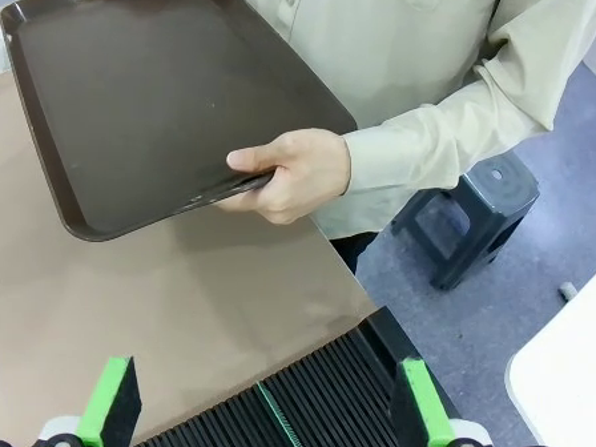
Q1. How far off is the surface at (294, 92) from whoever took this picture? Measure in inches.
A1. 20.1

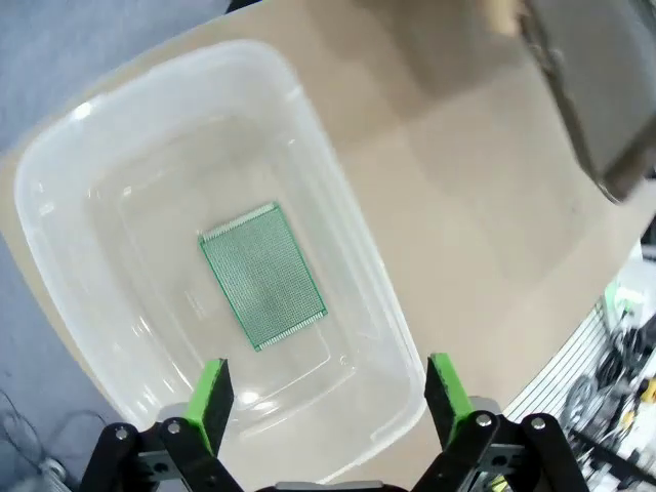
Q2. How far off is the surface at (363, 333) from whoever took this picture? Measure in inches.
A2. 14.8

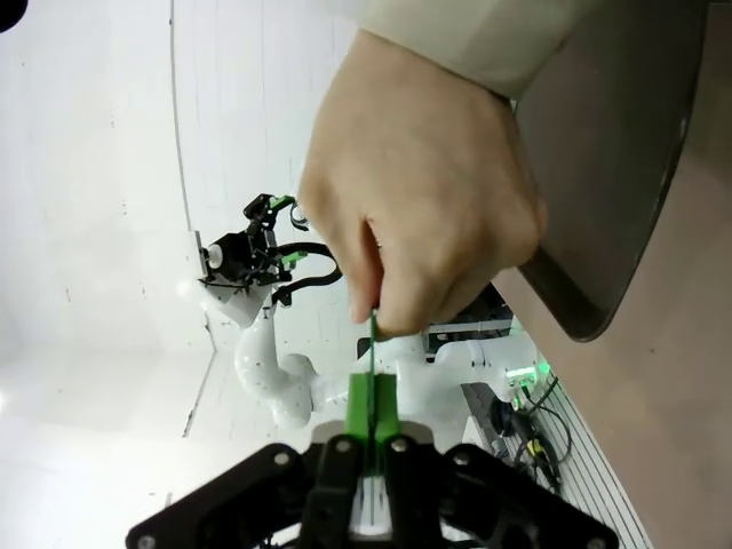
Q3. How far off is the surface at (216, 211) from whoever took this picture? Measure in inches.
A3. 117.3

